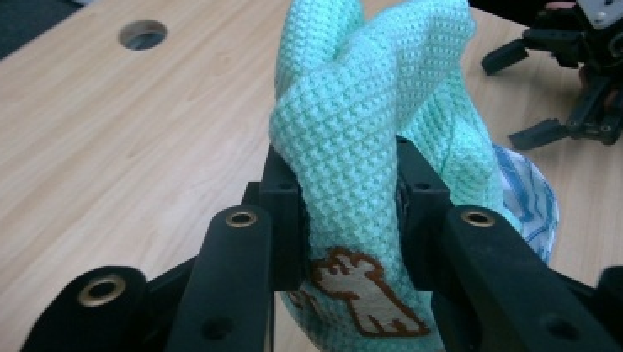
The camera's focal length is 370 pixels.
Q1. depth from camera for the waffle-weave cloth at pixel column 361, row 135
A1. About 79 millimetres

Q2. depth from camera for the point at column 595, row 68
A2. About 291 millimetres

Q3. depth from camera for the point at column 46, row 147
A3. About 304 millimetres

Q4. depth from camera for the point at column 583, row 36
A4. About 295 millimetres

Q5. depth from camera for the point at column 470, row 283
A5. About 64 millimetres

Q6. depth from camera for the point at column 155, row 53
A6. About 366 millimetres

